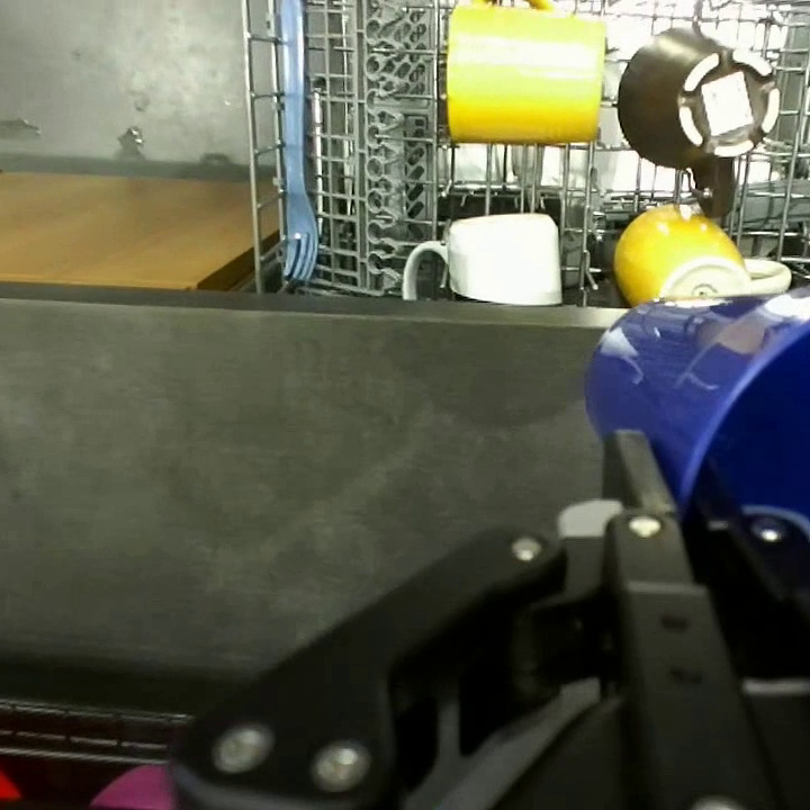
**Let me know the depth of the brown mug. In mm, please. Format: JSON**
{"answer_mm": 508}

**Edge to edge, how wide is the brown mug? In mm, please. Format: JSON**
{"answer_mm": 81}

